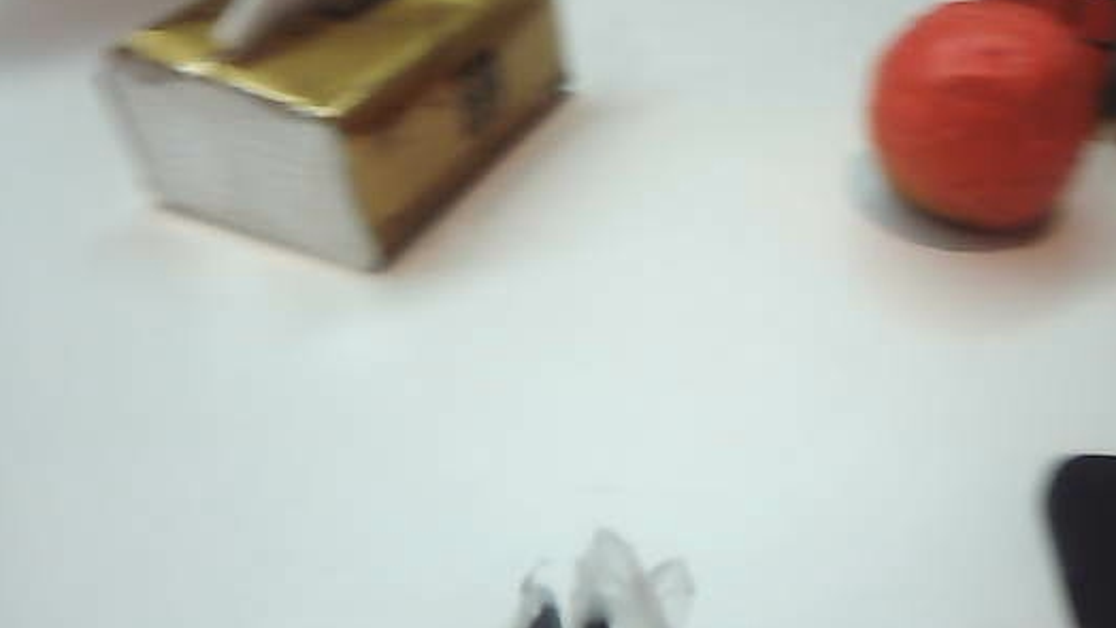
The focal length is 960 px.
**Question:** the depth at the gold tissue box at [324, 141] (centimeters)? No need to be exact. Digits only.
**Answer:** 29

**Question:** What's the depth to the orange-red wrinkled fruit at [987, 90] (centimeters)? No need to be exact. Digits only.
**Answer:** 29

**Question:** Tell me how wide the orange-red wrinkled fruit at [987, 90] is. Give it in centimeters. No need to be exact. Digits only.
**Answer:** 7

**Question:** how far the orange-red wrinkled fruit at [987, 90] from the gold tissue box at [324, 141]
Give it in centimeters. No need to be exact. Digits only.
**Answer:** 20

